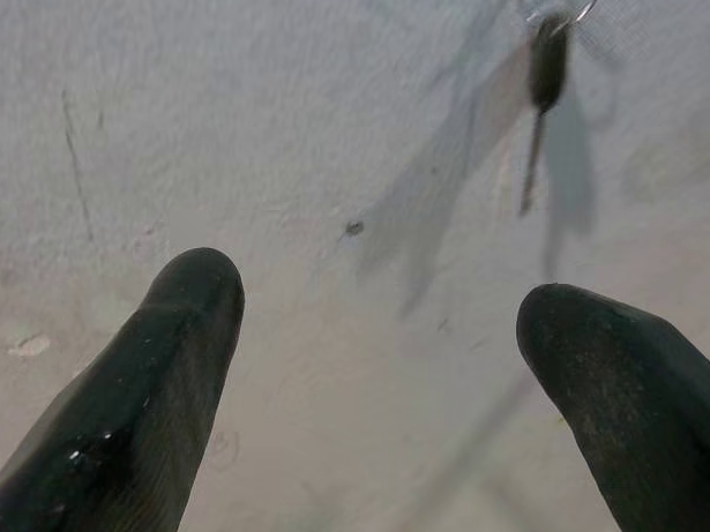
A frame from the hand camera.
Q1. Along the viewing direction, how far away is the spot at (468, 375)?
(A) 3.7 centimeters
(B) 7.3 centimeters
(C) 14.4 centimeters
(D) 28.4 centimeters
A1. D

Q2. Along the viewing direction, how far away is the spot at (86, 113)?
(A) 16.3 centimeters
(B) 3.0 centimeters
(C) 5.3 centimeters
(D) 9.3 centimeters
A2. A

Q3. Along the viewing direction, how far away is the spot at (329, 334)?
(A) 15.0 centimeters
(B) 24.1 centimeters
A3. B

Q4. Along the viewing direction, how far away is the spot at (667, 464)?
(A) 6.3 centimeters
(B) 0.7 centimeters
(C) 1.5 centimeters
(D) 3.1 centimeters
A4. A

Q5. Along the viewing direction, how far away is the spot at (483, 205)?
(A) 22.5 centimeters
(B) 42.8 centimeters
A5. A

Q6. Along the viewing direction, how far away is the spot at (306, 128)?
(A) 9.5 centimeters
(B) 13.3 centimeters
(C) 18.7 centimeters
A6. C

